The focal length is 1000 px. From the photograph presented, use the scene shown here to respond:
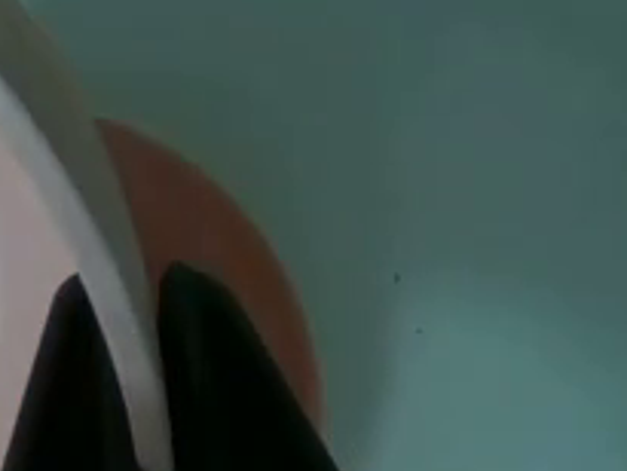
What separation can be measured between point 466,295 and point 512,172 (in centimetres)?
3.0

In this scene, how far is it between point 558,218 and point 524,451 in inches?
1.86

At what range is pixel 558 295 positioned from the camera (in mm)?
183

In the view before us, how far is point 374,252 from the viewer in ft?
0.637

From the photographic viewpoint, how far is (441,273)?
188 mm

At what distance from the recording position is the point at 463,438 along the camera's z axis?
169mm

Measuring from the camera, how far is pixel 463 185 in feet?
0.660

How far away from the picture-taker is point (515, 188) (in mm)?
199

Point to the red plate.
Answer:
[252,237]

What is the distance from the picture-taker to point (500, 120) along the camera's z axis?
210mm

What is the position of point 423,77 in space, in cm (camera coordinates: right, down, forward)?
(2.1, -3.2, 21.9)

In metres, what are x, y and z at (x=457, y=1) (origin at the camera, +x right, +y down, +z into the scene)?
(0.029, -0.050, 0.230)

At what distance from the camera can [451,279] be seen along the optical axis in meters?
0.187
